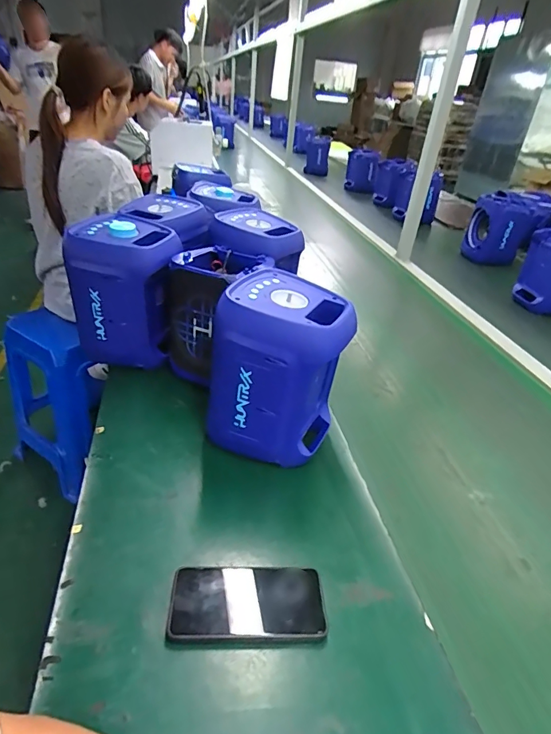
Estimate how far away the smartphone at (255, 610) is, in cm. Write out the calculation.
Opposite edges: (169, 604), (323, 604)
Real size across the view ≈ 16.7 cm
Apparent size = 323 - 169 = 154 px
Focal length ≈ 430 px
Depth = focal length * real size / apparent size = 430 * 16.7 / 154 = 46.6 cm
